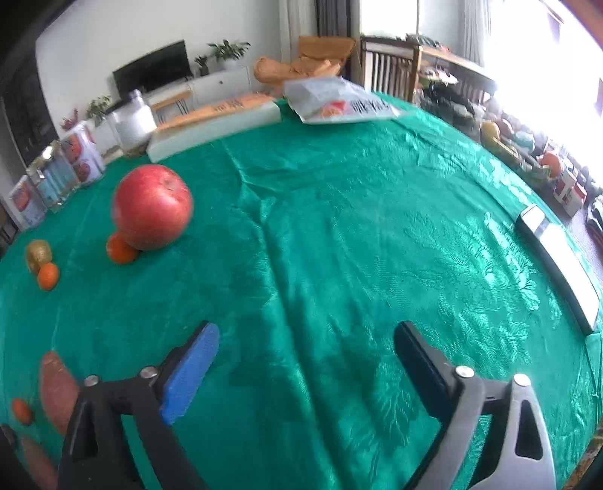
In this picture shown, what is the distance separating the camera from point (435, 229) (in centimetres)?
16.4

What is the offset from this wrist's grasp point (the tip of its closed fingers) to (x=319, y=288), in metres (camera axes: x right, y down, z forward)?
(0.007, -0.019, 0.010)

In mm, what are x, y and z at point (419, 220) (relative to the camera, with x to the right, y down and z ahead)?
(92, -32, 170)

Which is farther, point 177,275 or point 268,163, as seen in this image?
point 268,163

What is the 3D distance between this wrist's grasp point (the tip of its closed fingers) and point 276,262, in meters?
0.046

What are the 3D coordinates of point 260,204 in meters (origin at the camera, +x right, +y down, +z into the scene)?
(-0.037, -0.046, 0.187)

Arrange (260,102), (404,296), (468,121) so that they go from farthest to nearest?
(468,121), (260,102), (404,296)

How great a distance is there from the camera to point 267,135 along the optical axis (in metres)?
0.269

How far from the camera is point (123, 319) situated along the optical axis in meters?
0.129

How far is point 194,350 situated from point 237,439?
55 mm

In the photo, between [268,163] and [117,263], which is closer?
[117,263]

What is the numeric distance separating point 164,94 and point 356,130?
255.8cm

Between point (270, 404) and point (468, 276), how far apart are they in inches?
6.03

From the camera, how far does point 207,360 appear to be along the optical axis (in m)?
0.097

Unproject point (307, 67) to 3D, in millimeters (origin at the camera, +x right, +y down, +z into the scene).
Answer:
(20, -1510, 1360)

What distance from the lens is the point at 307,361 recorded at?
0.114 m

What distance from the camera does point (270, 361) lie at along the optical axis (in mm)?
115

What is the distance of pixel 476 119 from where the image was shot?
1.317 feet

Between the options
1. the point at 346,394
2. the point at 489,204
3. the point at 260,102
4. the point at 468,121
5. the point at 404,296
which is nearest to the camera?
the point at 346,394

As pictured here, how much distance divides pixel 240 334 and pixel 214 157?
0.218m

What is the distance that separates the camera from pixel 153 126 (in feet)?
0.954

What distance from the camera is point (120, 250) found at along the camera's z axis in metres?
0.146

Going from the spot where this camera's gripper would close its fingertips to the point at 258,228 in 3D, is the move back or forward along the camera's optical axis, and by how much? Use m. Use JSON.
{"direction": "forward", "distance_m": 0.042}

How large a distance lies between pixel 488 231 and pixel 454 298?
0.091 meters

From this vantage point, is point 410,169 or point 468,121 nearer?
point 410,169

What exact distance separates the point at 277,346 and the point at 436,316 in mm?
97

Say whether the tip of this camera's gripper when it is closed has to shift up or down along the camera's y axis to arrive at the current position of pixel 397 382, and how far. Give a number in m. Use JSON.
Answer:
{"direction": "down", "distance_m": 0.028}
